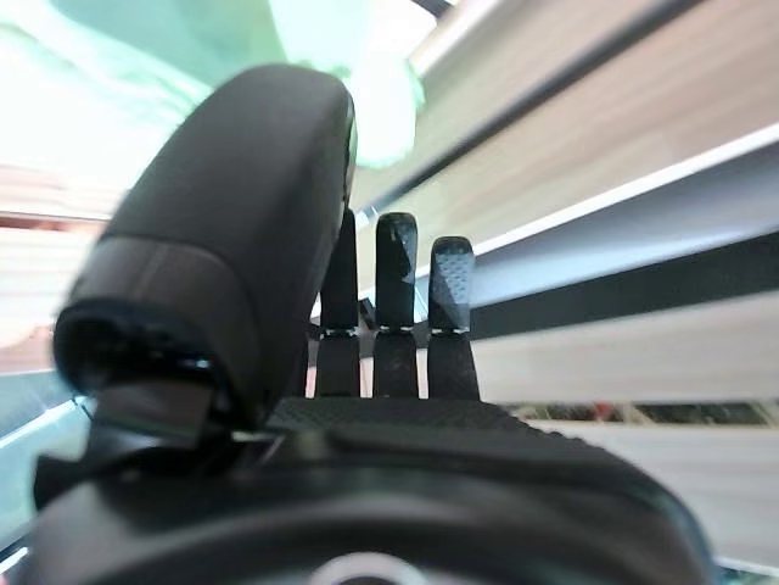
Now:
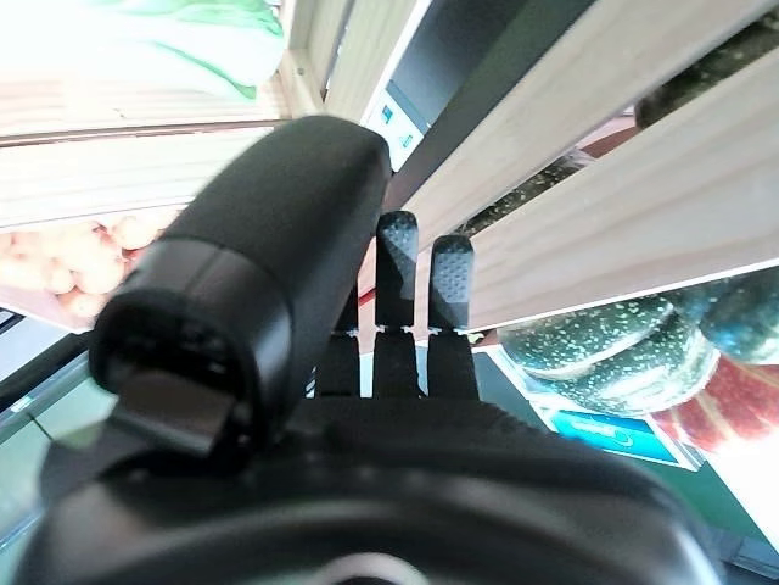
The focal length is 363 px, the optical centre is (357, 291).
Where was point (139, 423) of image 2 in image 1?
on the gripper
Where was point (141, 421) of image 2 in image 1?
on the gripper
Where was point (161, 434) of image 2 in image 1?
on the gripper
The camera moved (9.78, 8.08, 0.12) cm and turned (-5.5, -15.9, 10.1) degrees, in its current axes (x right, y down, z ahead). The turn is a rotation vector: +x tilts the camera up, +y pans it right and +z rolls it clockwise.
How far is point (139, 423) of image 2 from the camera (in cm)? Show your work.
Match in image 1: it moves with the camera, so can't triangulate
Estimated depth ≈ 4.8 cm
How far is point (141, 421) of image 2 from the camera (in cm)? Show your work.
Match in image 1: it moves with the camera, so can't triangulate
Estimated depth ≈ 4.8 cm
